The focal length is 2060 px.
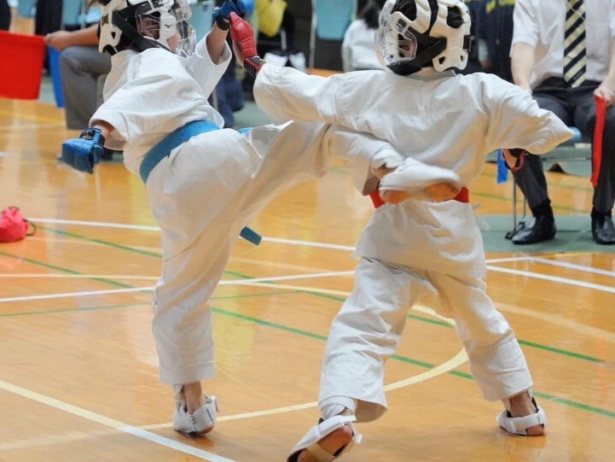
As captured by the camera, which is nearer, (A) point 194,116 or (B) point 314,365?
(A) point 194,116

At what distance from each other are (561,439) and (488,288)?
3.03 metres

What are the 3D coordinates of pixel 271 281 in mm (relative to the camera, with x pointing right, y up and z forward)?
(-156, -220, 9018)

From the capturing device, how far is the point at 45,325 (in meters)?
7.76

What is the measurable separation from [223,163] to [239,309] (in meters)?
2.62

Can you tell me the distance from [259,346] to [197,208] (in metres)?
1.80

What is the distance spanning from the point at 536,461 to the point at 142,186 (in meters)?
7.30

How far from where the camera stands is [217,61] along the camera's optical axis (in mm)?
6216

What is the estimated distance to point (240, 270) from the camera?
9379 millimetres

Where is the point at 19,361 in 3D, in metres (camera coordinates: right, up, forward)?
(-0.98, -0.44, 6.99)

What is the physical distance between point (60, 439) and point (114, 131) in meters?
0.93

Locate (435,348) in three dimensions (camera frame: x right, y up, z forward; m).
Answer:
(0.46, -0.42, 7.39)

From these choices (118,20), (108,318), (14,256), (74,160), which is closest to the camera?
(74,160)

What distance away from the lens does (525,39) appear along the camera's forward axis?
10.5 m

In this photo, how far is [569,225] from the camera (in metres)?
10.9

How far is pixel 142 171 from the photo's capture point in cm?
588

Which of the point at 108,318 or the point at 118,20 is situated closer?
the point at 118,20

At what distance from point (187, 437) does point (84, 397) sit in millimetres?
676

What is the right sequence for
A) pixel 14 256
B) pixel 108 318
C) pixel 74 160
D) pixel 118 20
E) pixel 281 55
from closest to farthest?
pixel 74 160 → pixel 118 20 → pixel 108 318 → pixel 14 256 → pixel 281 55

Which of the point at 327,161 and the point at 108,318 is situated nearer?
the point at 327,161

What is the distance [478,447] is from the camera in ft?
18.8

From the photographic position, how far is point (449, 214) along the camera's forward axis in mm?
5512

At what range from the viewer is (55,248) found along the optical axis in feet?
32.7
